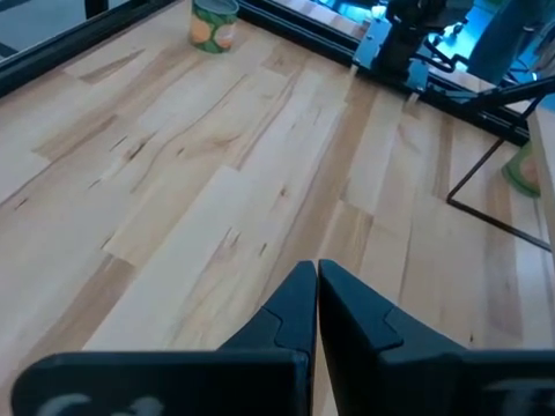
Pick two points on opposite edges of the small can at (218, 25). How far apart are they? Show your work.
Actual size ≈ 5.9 cm
Opposite edges: (191, 24), (234, 27)
Size in pixels = sqrt((234 - 191)^2 + (27 - 24)^2) = 43 px
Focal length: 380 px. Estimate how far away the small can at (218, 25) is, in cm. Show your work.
Depth = focal length * actual size / size in pixels = 380 * 5.9 / 43 = 52.1 cm
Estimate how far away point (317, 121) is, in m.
0.50
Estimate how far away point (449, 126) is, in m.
0.59
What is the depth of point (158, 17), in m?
0.56
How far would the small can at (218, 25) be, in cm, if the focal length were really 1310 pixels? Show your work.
Depth = focal length * actual size / size in pixels = 1310 * 5.9 / 43 = 179.7 cm
